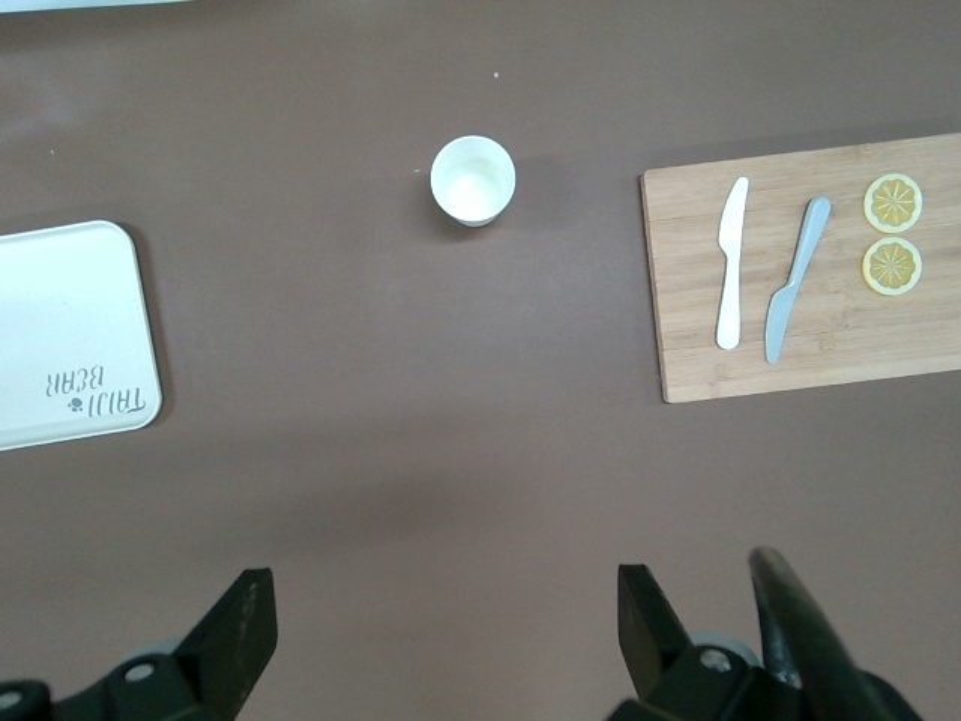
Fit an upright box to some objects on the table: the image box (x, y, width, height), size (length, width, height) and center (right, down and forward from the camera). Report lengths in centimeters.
1. white cup: [431, 135, 84, 92]; [7.6, 6.8, 6.4]; [-0.7, -17.3, 57.0] cm

